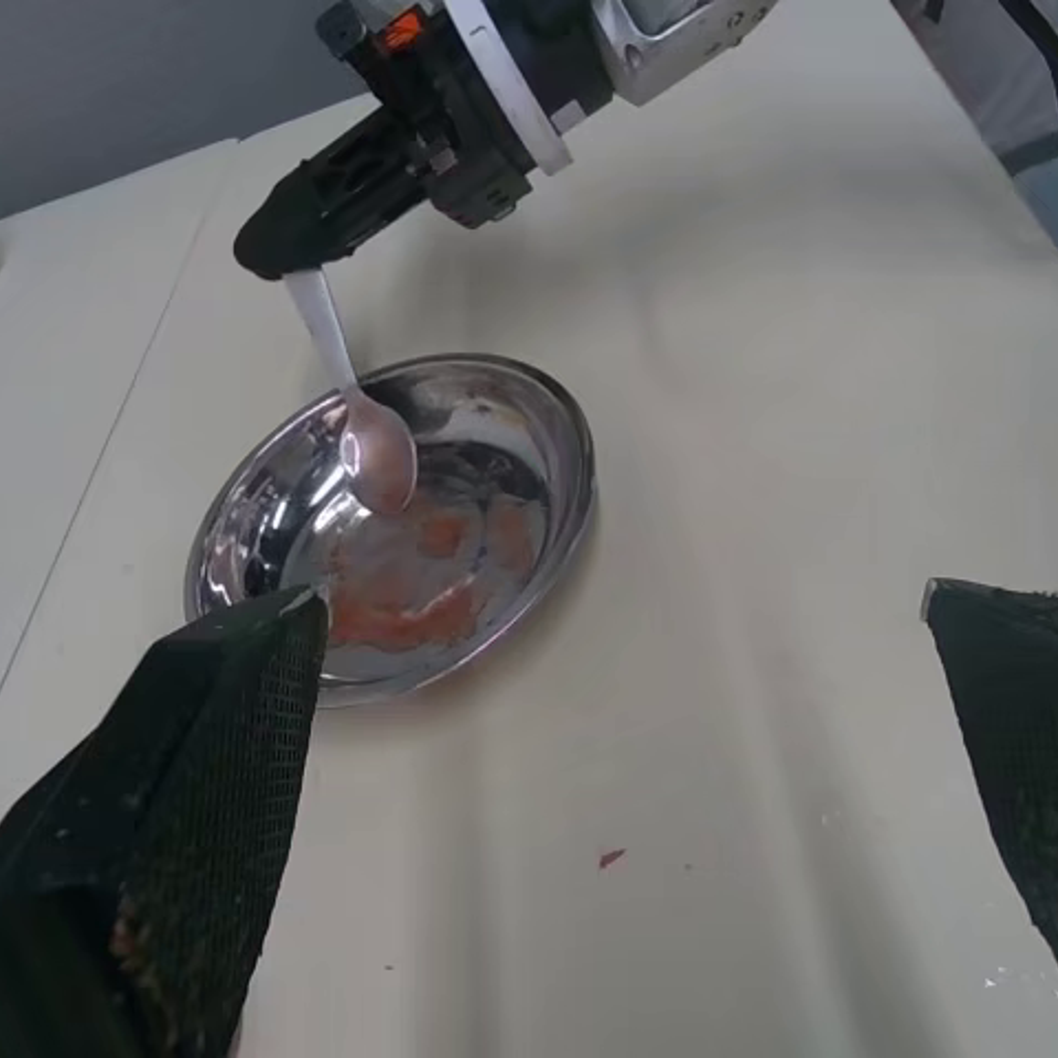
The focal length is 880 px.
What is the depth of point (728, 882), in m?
0.199
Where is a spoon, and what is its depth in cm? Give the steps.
Position in the image: (358, 395)
Opposite edges: (306, 273), (401, 510)
Apparent span = √((401 − 306)² + (510 − 273)²) = 255 px
True span ≈ 9.2 cm
Distance from the camera = focal length × true span ÷ apparent span = 880 × 9.2 ÷ 255 = 31.7 cm
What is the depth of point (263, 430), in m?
0.370
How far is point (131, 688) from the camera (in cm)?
7.0
